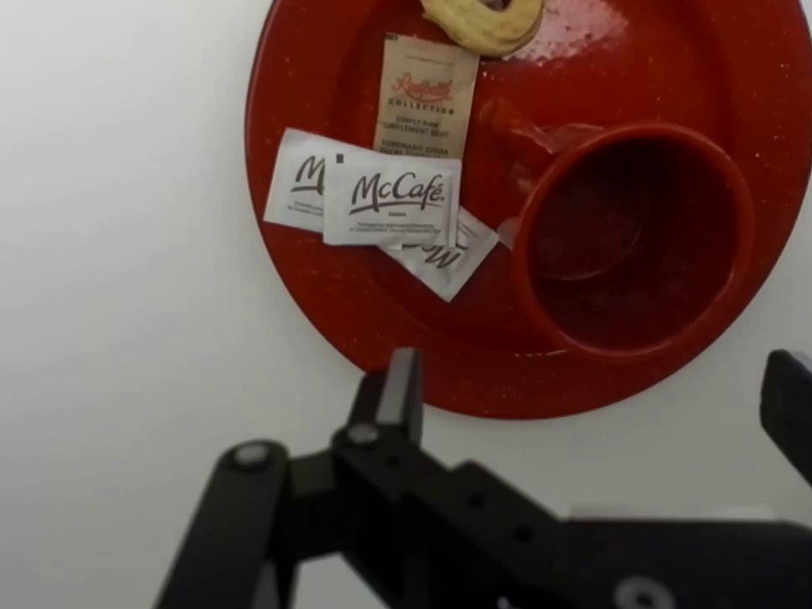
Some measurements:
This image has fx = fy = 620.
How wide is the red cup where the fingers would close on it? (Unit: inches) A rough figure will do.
Something like 4 inches.
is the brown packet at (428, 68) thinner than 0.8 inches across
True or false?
False.
